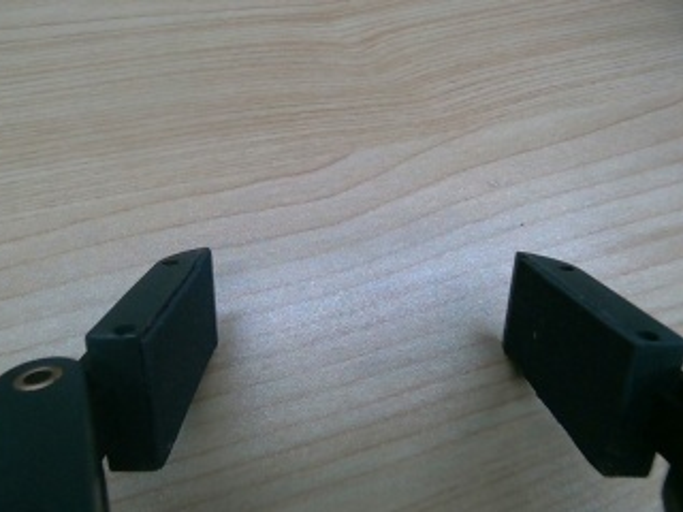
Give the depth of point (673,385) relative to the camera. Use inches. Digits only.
2.6
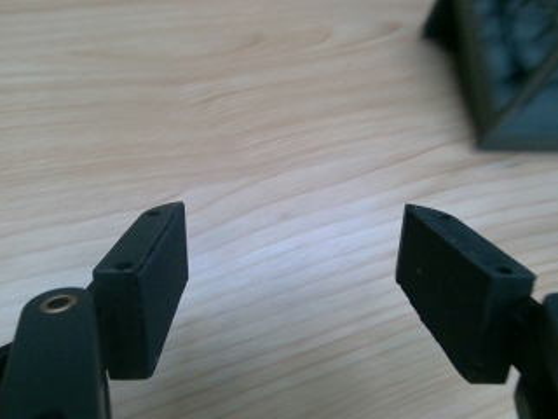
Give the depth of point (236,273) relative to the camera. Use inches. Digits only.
5.5
